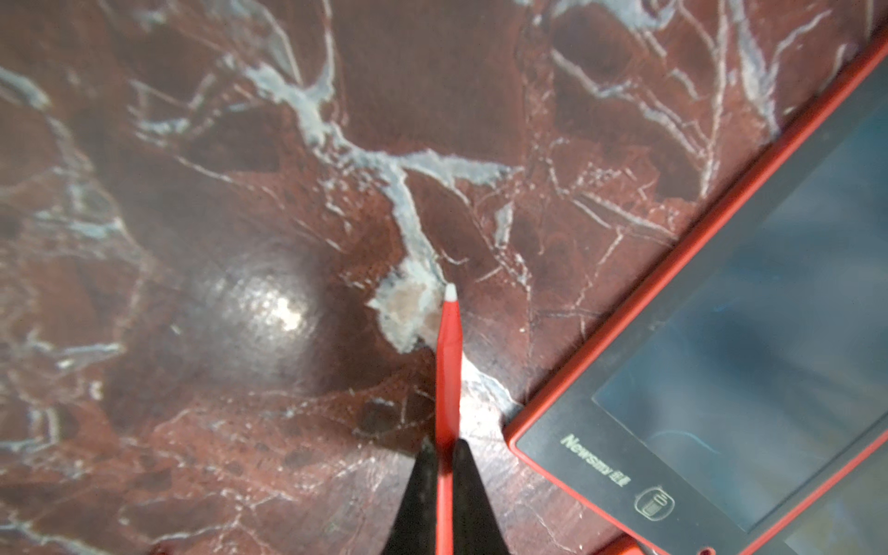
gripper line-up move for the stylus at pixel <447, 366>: Right by 0.0 inches; up by 1.2 inches
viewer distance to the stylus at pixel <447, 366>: 3.3 inches
